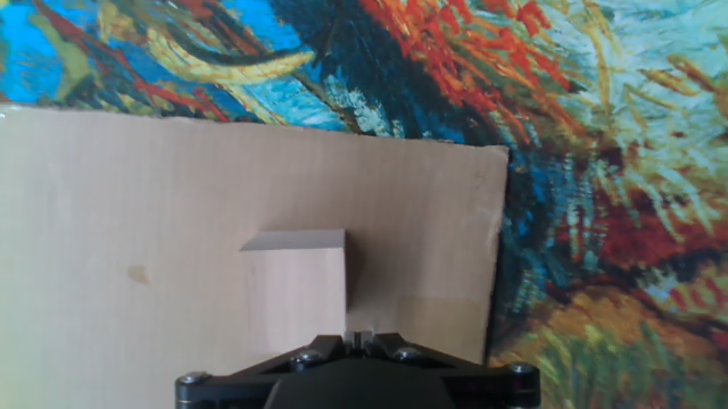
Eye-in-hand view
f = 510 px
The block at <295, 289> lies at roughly 0.29 metres from the camera.
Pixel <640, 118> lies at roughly 0.35 metres from the camera.
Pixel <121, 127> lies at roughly 0.33 metres from the camera.
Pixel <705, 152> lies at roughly 0.35 metres from the camera.
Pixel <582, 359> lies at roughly 0.37 metres from the camera.
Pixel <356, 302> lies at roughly 0.35 metres from the camera.
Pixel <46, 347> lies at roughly 0.35 metres from the camera.
